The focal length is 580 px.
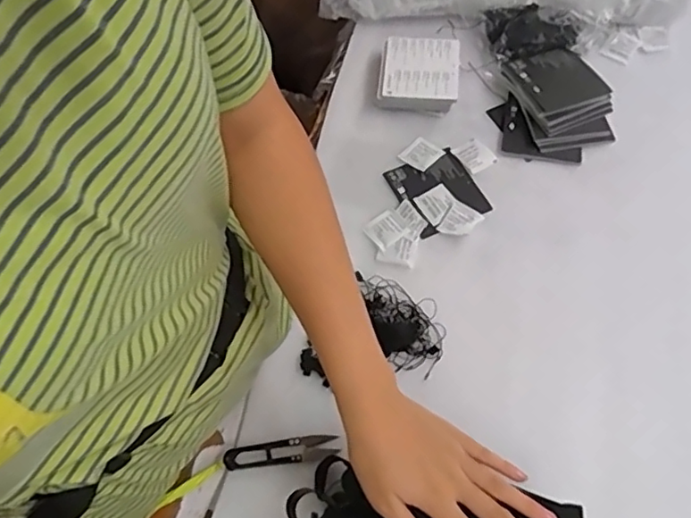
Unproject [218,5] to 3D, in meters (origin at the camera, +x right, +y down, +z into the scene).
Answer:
(-0.067, -0.132, 0.304)

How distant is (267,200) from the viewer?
39.5cm

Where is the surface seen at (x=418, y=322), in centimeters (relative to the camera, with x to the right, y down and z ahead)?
(7.2, 6.3, 57.6)

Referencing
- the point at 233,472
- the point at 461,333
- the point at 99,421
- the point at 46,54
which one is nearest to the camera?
the point at 46,54

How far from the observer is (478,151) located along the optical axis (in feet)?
2.227

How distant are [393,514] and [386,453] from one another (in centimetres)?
4.5

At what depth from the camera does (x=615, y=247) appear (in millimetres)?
629

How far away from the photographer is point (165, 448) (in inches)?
16.59

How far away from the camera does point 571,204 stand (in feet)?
2.134

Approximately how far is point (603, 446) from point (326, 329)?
296 mm

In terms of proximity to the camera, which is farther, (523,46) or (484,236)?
(523,46)

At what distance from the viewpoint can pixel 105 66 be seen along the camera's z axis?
22.2 centimetres

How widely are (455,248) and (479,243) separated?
0.027 metres

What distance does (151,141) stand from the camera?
9.84 inches

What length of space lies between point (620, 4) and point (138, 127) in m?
0.742

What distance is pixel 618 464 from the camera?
0.520 m

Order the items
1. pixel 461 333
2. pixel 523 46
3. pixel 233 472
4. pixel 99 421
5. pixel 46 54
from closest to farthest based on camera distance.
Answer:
pixel 46 54
pixel 99 421
pixel 233 472
pixel 461 333
pixel 523 46

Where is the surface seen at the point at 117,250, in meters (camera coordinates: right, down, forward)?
(-0.102, -0.004, 0.259)

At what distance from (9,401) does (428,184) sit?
516 millimetres

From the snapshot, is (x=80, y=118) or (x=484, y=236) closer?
(x=80, y=118)

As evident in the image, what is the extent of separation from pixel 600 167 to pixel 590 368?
251 mm

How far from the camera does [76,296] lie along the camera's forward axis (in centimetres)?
24.2

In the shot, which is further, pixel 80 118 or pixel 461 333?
pixel 461 333
